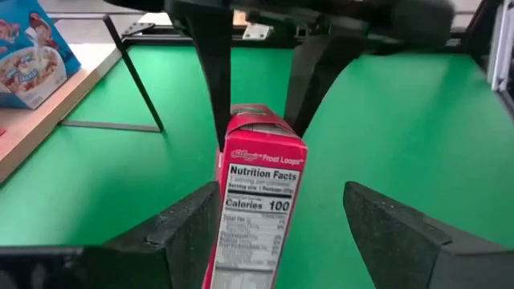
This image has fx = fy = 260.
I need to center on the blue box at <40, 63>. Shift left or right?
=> left
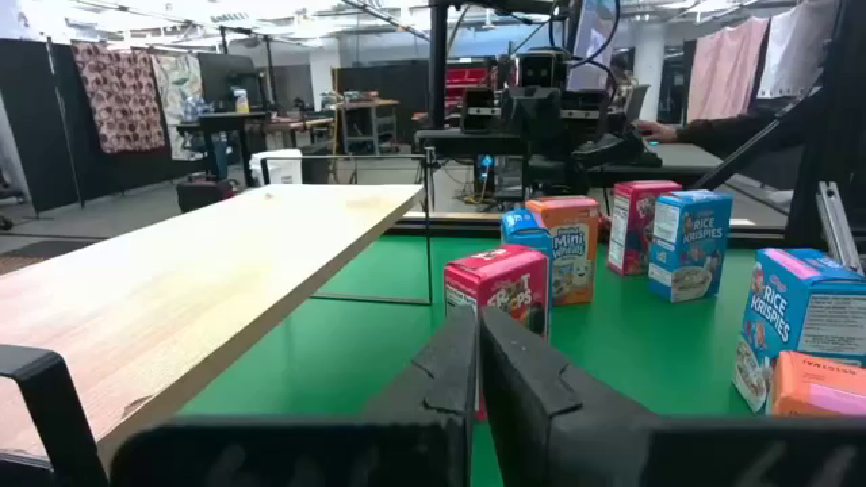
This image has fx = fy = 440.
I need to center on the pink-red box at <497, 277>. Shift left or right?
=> right
